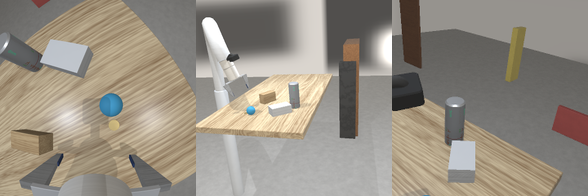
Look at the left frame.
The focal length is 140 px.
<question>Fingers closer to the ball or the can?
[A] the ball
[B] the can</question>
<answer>A</answer>
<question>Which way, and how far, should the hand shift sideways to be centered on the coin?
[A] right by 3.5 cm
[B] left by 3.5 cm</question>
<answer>A</answer>
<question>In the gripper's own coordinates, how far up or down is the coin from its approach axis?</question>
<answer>up by 1.5 cm</answer>
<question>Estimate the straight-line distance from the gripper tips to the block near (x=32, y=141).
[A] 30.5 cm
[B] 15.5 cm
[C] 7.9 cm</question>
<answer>B</answer>
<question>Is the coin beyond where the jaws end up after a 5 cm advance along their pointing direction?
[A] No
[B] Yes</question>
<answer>B</answer>
